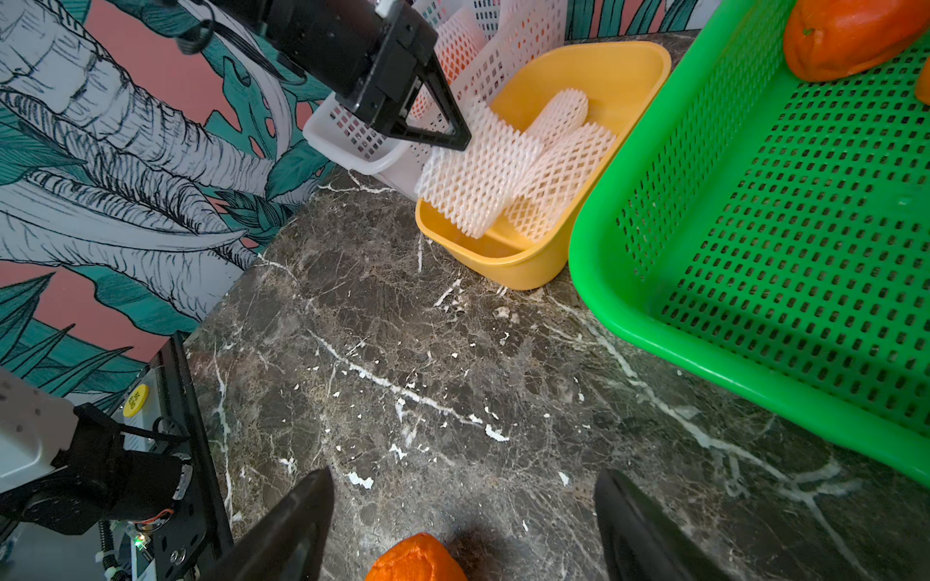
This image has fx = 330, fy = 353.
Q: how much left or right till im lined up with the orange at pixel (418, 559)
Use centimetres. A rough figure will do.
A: 3 to the left
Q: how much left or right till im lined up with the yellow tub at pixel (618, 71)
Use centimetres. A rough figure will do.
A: 15 to the right
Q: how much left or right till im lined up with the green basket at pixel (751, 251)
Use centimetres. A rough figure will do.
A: 21 to the right
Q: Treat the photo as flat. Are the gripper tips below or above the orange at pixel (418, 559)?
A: above
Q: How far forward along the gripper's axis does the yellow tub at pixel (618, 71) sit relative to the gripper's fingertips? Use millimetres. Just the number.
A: 321
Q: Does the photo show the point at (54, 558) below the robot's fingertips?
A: yes
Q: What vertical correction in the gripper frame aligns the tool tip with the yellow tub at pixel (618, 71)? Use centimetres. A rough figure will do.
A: 13 up
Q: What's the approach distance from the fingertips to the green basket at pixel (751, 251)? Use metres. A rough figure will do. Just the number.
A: 0.16
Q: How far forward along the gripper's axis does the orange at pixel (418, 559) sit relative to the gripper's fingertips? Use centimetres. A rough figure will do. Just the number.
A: 5
